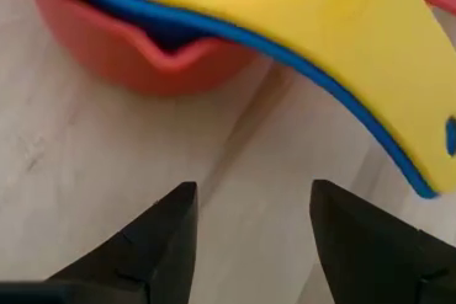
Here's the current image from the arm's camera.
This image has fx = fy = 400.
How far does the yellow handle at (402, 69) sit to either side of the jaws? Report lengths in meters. right by 0.031
